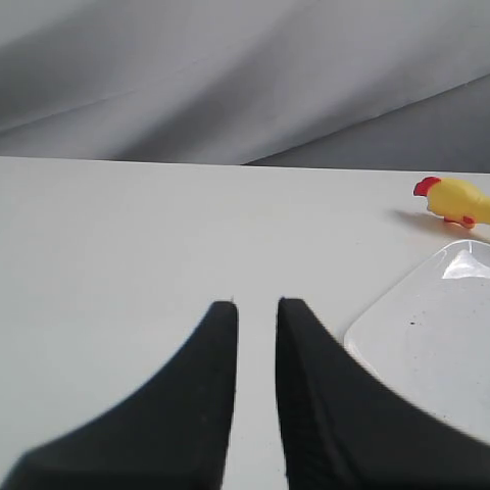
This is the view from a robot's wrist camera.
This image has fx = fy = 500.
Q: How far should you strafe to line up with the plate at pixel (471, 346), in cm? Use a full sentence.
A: Lining my fingers up with the plate at pixel (471, 346) takes a sideways move of 16.3 centimetres right.
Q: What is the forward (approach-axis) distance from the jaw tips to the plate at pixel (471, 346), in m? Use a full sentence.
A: Along the tool axis, the plate at pixel (471, 346) sits beyond the tool tip by 0.226 metres.
